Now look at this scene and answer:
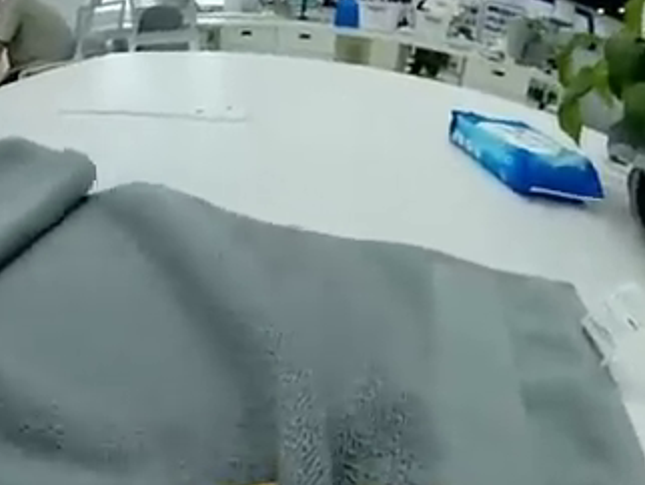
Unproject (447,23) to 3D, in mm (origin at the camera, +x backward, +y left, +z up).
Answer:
(-2685, -906, 1610)

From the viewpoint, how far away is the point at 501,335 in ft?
0.536

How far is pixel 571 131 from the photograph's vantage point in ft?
1.296

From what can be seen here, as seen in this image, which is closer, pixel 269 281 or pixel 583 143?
pixel 269 281

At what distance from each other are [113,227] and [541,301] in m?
0.223

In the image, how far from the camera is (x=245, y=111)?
1.559 feet

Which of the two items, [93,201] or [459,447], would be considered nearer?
[459,447]

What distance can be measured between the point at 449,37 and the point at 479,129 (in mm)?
2892

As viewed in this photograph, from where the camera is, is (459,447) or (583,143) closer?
(459,447)

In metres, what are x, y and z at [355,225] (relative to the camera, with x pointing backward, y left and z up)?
(-0.261, -0.020, 0.011)

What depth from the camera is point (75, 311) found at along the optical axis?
0.491 ft

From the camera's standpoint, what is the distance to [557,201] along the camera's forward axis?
356 mm

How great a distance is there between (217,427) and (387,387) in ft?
0.185

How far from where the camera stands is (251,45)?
2.395m

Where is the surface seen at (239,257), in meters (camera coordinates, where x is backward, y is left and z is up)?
(-0.175, 0.035, -0.006)

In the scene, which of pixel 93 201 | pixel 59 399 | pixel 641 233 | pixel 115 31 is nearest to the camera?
pixel 59 399

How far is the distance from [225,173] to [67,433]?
0.236 metres

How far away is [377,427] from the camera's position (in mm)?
119

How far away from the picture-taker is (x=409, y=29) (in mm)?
2749

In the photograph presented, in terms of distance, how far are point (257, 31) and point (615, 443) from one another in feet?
8.802

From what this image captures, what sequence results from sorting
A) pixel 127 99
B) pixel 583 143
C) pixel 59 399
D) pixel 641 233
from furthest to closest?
pixel 583 143, pixel 127 99, pixel 641 233, pixel 59 399

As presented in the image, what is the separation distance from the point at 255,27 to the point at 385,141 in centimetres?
233.7

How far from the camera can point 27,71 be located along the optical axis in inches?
57.64
